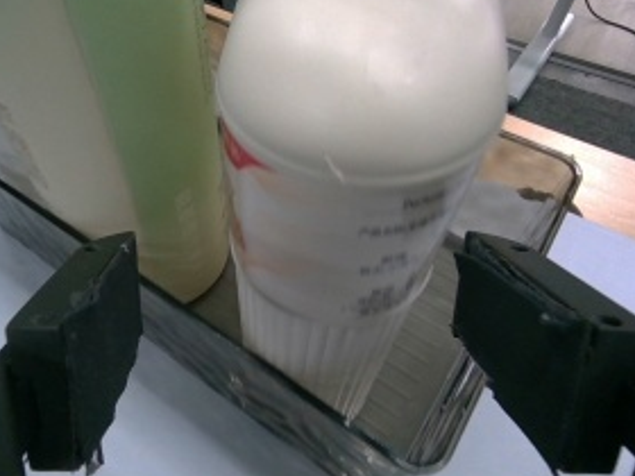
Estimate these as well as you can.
The straight-line distance between the cream bottle @ (359, 180) and the spot at (187, 180) is 11.3 cm.
Measured from the camera, the green bottle @ (125, 109) sits behind the cream bottle @ (359, 180) by 5.9 cm.
Given the spot at (572, 44) and the spot at (531, 130), the farther one from the lens is the spot at (572, 44).
The camera sees the spot at (187, 180) at a depth of 18.1 cm.
